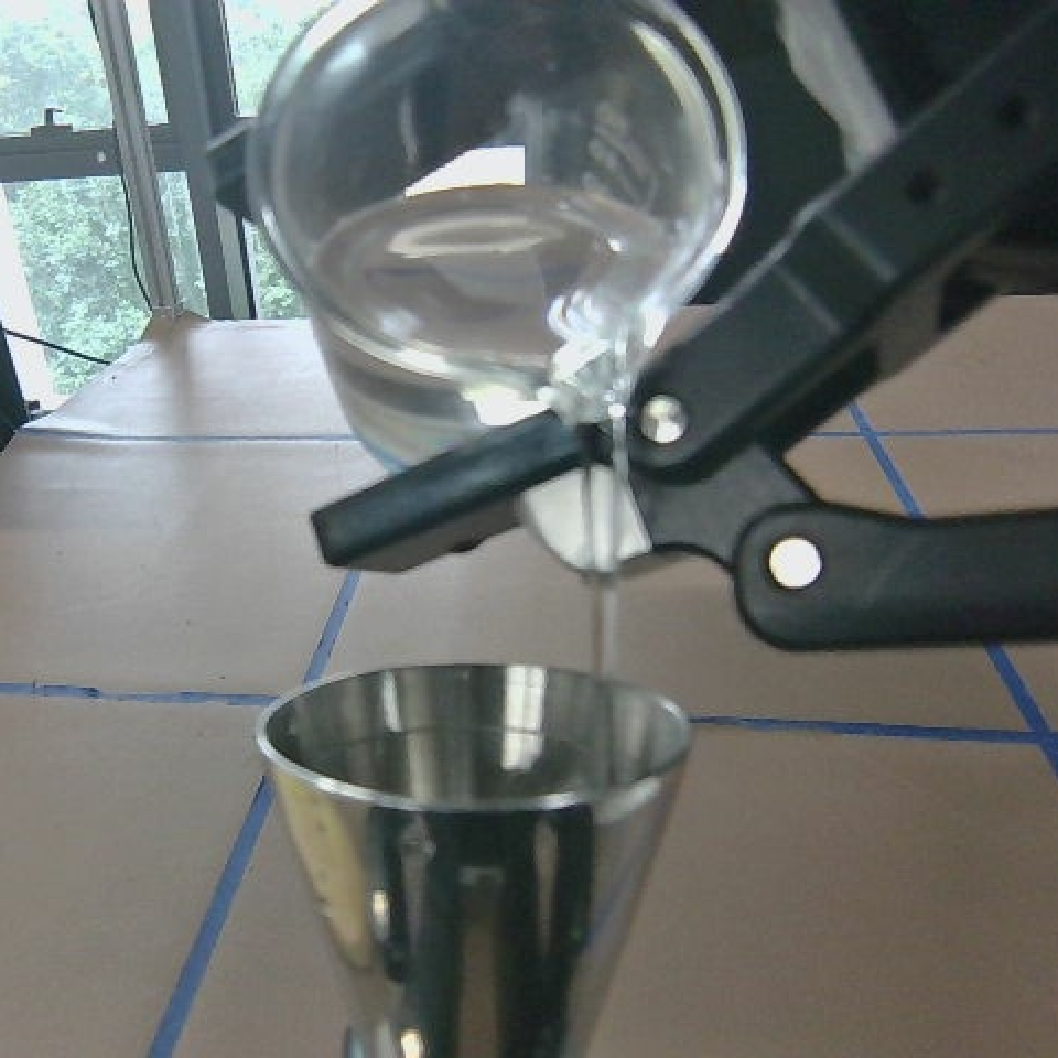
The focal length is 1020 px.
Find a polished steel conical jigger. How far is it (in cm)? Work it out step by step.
Pixel: (468, 810)
Opposite edges: (300, 861), (649, 861)
Span in the image = 649 - 300 = 349 px
True span ≈ 6.2 cm
Distance = focal length * true span / span in the image = 1020 * 6.2 / 349 = 18.1 cm
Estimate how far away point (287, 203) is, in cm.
13.9
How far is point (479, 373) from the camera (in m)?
0.13
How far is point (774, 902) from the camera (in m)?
0.45
